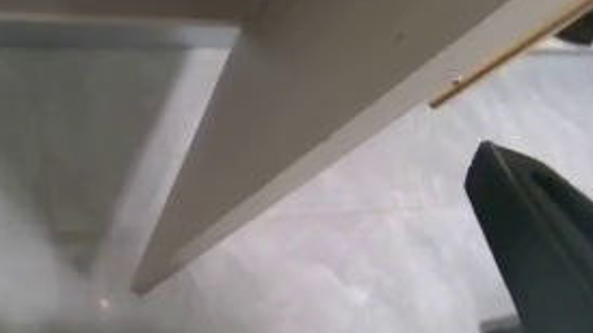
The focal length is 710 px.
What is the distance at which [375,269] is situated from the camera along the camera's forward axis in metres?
1.071

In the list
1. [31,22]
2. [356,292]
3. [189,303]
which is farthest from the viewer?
[356,292]

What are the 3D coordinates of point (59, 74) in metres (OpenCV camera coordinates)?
(-0.327, -0.128, 0.932)

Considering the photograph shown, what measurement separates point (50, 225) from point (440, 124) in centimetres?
69.0

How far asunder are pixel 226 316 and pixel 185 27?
1.264 ft

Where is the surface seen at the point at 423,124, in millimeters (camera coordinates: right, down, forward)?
(204, -68, 1225)

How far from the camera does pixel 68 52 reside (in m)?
0.948

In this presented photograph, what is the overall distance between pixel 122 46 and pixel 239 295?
15.42 inches

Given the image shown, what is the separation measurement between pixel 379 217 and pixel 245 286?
10.37 inches

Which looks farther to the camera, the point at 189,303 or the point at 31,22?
the point at 189,303

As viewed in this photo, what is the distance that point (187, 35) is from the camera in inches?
37.46

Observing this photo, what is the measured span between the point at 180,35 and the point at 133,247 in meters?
0.297

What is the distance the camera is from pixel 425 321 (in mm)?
1080

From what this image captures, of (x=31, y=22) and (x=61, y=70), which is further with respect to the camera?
(x=61, y=70)

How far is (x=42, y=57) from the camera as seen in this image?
92.8 centimetres

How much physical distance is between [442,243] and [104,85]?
1.901ft

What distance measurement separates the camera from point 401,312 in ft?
3.492

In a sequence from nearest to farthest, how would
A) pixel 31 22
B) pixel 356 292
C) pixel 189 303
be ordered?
pixel 31 22, pixel 189 303, pixel 356 292

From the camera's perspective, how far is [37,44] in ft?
3.037

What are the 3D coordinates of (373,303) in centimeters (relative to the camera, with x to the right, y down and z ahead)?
(10.8, 20.2, 104.6)

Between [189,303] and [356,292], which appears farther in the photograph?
[356,292]

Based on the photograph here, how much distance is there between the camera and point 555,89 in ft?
4.647

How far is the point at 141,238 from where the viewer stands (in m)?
0.907
